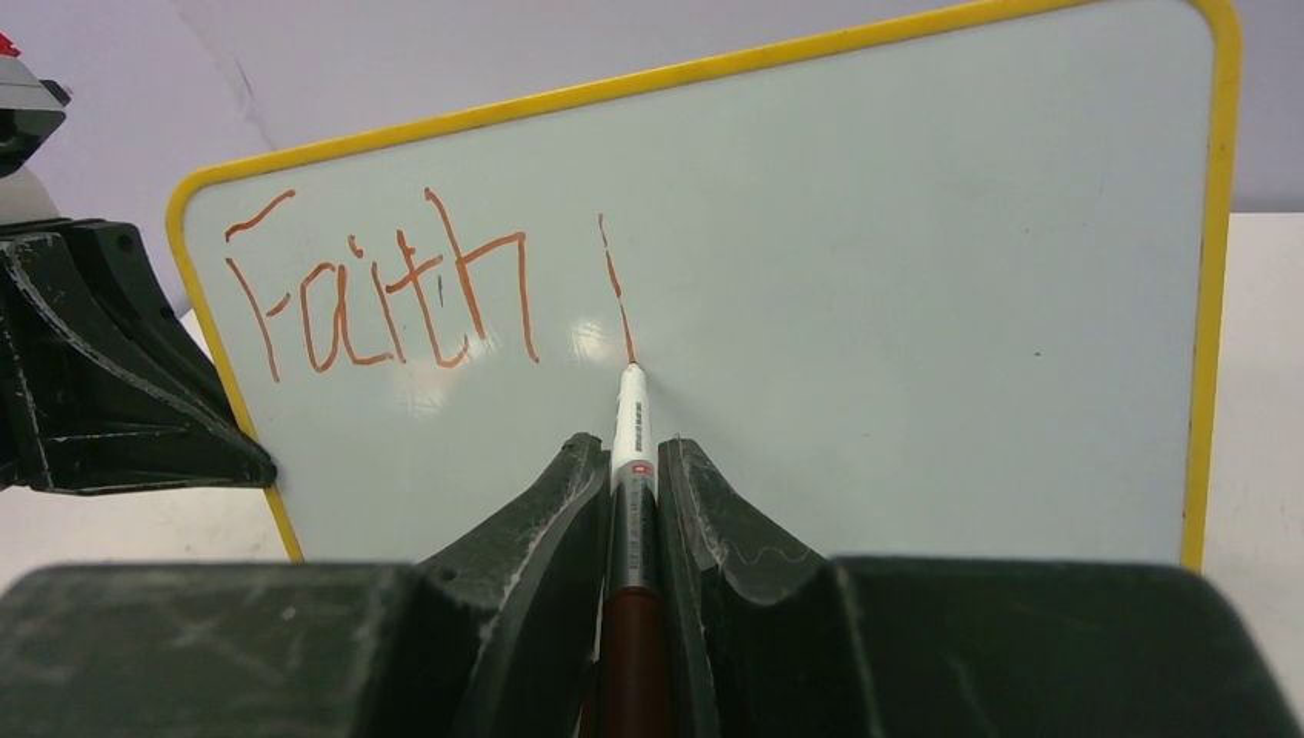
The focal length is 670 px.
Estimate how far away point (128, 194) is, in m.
0.703
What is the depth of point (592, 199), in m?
0.218
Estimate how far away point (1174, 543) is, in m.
0.213
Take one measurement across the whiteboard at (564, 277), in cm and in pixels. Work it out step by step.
Real size: about 34.7 cm
Endpoints: (184, 275), (1219, 282)
Size in pixels = sqrt((1219 - 184)^2 + (282 - 275)^2) = 1035 px
